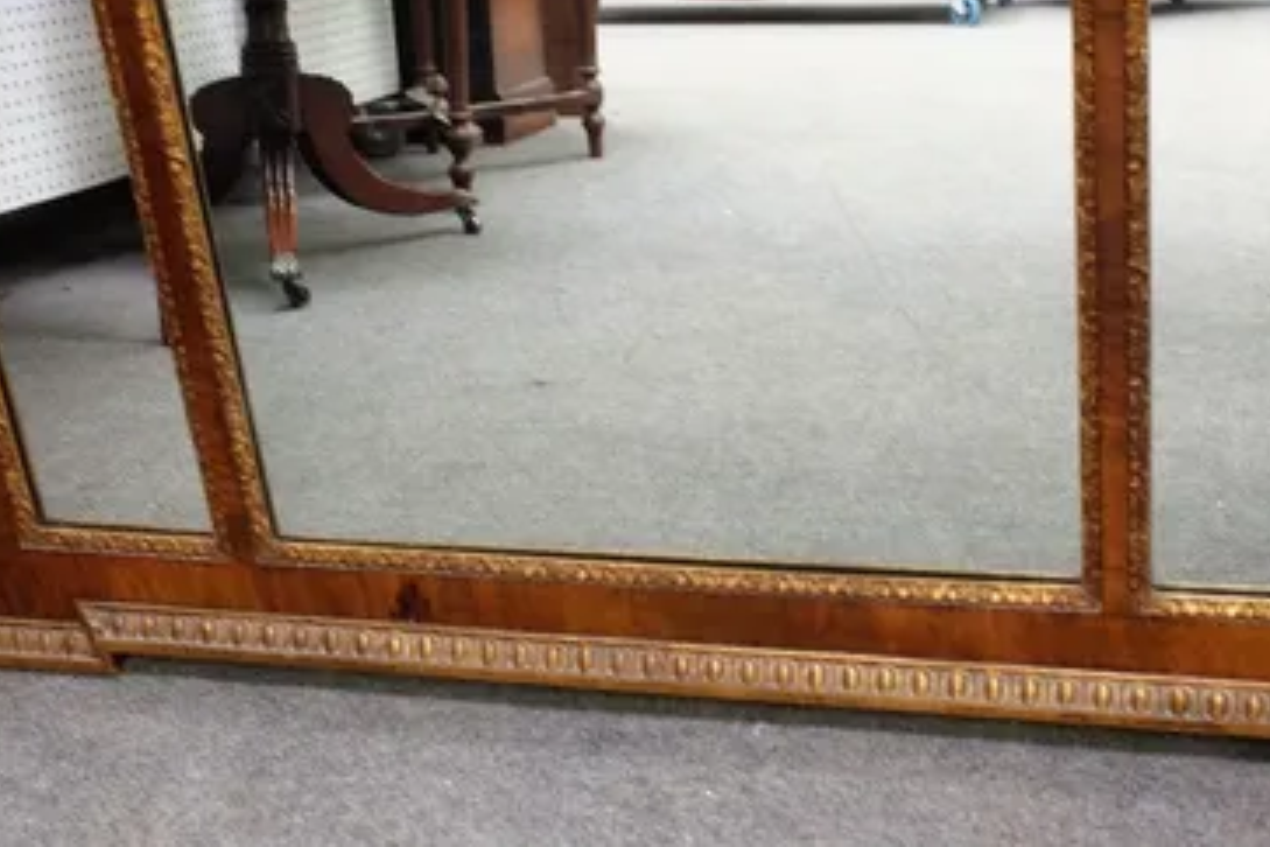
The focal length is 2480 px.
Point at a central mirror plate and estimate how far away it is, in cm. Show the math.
Location: (662, 264)
Edges: (208, 201), (1075, 306)
Size in the image = sqrt((1075 - 208)^2 + (306 - 201)^2) = 873 px
True size ≈ 73.8 cm
Depth = focal length * true size / size in the image = 2480 * 73.8 / 873 = 209.6 cm
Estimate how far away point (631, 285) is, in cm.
211.9
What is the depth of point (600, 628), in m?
2.119
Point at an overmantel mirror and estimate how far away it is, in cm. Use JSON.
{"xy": [743, 243], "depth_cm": 209.2}
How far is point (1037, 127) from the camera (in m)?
1.930
